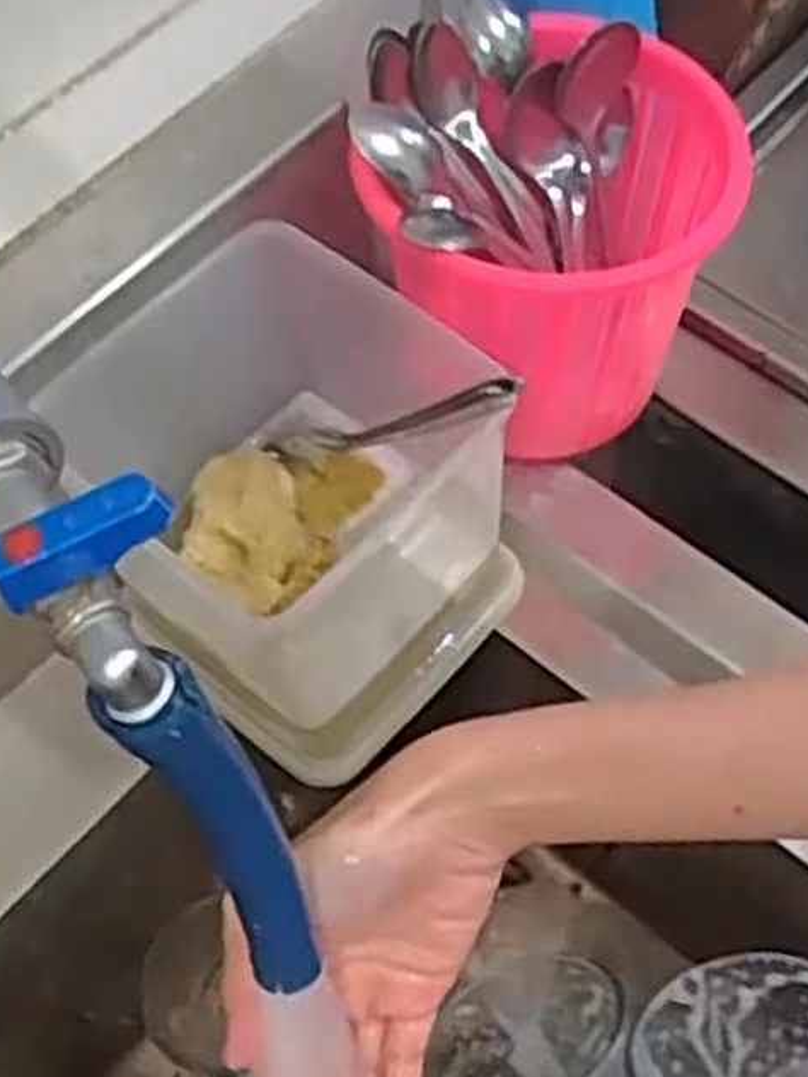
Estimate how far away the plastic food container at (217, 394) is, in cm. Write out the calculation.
Opposite edges: (112, 332), (453, 673)
Real size ~ 20.3 cm
Size in pixels = sqrt((453 - 112)**2 + (673 - 332)**2) = 482 px
Focal length ~ 1280 px
Depth = focal length * real size / size in pixels = 1280 * 20.3 / 482 = 53.9 cm
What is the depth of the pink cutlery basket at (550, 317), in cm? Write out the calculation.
Opposite edges: (393, 284), (752, 150)
Real size ~ 17.3 cm
Size in pixels = sqrt((752 - 393)**2 + (284 - 150)**2) = 383 px
Depth = focal length * real size / size in pixels = 1280 * 17.3 / 383 = 57.8 cm
